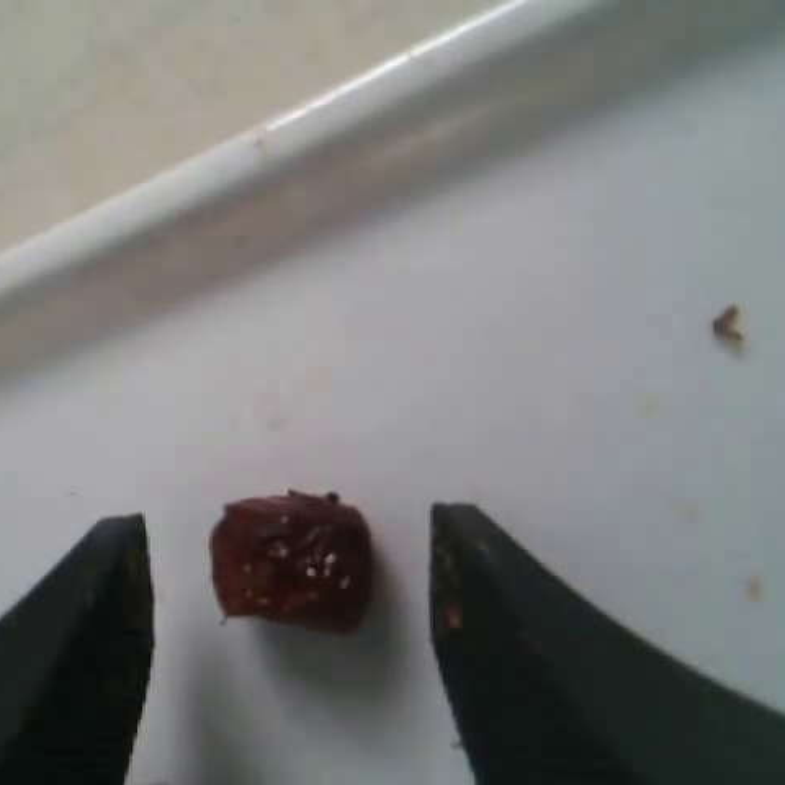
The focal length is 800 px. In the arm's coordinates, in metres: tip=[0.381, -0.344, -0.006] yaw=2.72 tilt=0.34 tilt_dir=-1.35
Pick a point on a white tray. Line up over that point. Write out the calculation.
White tray: at (445, 285)
Where the gripper would land: (288, 570)
Offset right in the picture: about 0.022 m
Offset up in the picture: about 0.042 m
Picture right, in the arm's axes = (cos(yaw), sin(yaw)) = (cos(2.72), sin(2.72)) = (-0.912, 0.409)
Picture up, in the arm's axes = (-sin(yaw), cos(yaw)) = (-0.409, -0.912)
Move = offset right * picture right + offset up * picture up = 0.022 * (-0.912, 0.409) + 0.042 * (-0.409, -0.912) = (-0.037, -0.029) m
Target = tip + move = (0.381, -0.344) + (-0.037, -0.029) = (0.344, -0.373) m
Length of the move = sqrt((-0.037)^2 + (-0.029)^2) = 0.047 m
Lined up before moving (within 0.02 m)? 0.047 >= 0.02, so no
